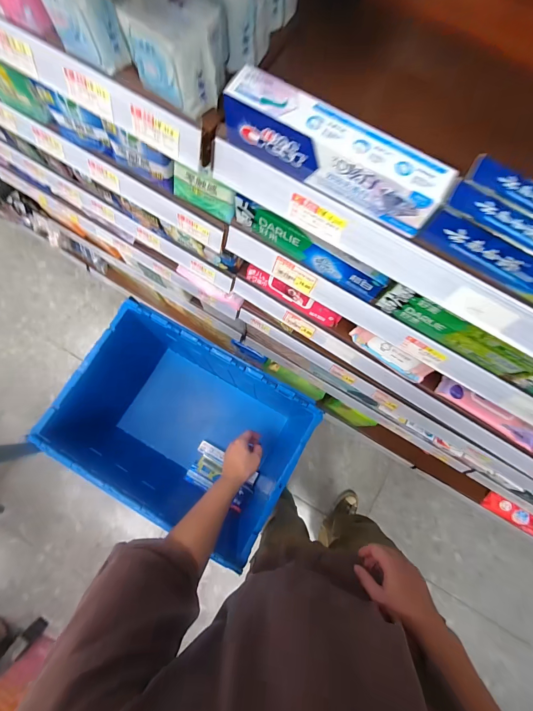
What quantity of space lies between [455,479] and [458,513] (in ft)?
0.844

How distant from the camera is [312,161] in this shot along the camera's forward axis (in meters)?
0.281

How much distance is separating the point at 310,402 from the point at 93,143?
658 mm

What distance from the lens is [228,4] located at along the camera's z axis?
0.929 feet

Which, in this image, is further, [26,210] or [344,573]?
[26,210]

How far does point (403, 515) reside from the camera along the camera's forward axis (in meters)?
1.517

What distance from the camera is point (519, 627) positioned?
1.478m

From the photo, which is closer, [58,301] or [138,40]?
[138,40]

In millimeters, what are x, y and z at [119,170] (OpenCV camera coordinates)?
(-245, -308, 499)

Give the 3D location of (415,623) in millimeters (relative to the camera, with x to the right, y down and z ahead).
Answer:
(218, 391, 438)

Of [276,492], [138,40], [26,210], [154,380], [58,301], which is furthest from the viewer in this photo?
[58,301]

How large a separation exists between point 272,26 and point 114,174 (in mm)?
323

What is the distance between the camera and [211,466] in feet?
3.184

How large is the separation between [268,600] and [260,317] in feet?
1.959

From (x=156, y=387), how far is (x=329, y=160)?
1024 mm

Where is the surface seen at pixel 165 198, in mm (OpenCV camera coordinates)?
(-167, -260, 498)

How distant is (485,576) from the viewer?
1.510 metres

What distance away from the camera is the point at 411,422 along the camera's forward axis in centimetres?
95.6

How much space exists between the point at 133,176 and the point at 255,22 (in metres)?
0.283

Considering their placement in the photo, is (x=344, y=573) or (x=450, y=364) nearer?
(x=450, y=364)

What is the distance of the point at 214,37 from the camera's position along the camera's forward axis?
276mm

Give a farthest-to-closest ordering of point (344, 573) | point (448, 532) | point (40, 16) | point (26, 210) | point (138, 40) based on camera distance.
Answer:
point (448, 532) > point (26, 210) > point (344, 573) > point (40, 16) > point (138, 40)

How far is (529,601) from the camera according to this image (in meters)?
1.488
